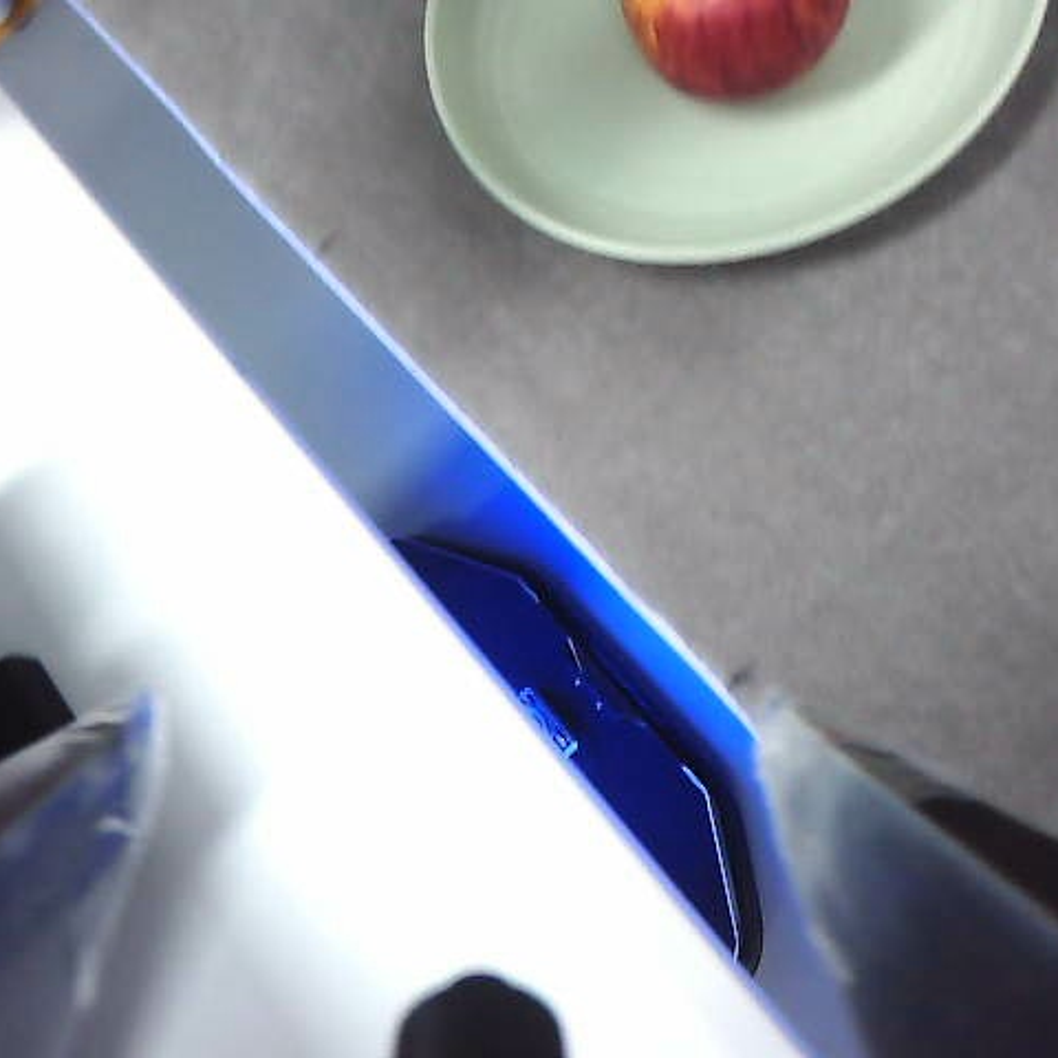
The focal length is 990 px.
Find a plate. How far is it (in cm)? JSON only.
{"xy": [624, 155], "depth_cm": 35.0}
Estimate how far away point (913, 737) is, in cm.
28.7
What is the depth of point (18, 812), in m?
0.10
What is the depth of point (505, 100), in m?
0.37
